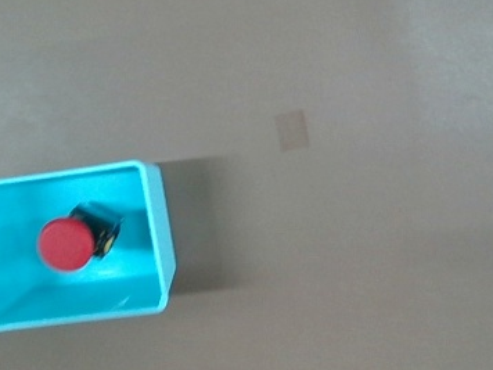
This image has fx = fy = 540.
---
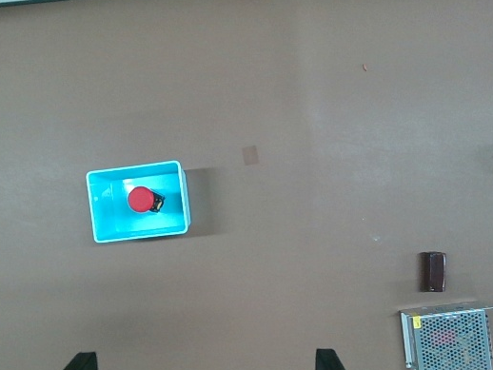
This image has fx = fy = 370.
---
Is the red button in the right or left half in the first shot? Left
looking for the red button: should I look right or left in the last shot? Left
